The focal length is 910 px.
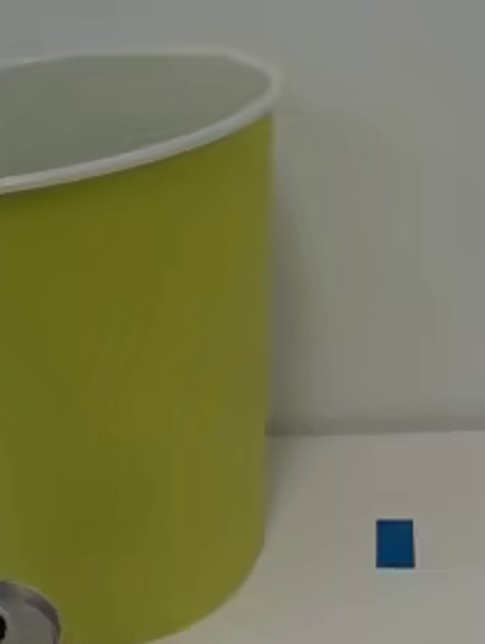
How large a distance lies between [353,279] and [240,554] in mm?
169

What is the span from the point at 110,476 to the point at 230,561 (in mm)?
95

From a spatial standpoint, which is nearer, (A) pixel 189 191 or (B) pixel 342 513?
(A) pixel 189 191

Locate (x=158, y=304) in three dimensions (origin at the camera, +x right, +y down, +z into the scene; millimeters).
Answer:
(-30, -5, 331)

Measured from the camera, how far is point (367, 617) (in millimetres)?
413

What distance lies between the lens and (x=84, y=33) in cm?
45.6

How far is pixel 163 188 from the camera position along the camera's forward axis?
30.6 cm

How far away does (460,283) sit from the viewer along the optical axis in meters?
0.509

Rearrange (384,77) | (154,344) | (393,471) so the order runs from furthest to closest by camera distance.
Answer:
(393,471)
(384,77)
(154,344)

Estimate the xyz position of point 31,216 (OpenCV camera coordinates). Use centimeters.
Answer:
(-6.7, -3.3, 29.2)

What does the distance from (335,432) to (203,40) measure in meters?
0.238

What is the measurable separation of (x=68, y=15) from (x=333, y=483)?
0.277 m

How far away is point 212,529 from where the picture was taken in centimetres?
40.3

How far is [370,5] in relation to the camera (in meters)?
0.446

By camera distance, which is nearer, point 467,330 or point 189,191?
point 189,191

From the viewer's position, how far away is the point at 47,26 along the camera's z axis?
455 mm

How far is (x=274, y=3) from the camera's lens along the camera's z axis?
447 millimetres

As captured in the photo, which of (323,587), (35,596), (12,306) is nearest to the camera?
(35,596)

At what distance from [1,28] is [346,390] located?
270mm

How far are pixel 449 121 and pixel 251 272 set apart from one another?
0.159 metres

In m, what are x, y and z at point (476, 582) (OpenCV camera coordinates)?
(0.112, 0.125, 0.429)

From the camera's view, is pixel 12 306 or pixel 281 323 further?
pixel 281 323

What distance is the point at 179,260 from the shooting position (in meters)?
0.327
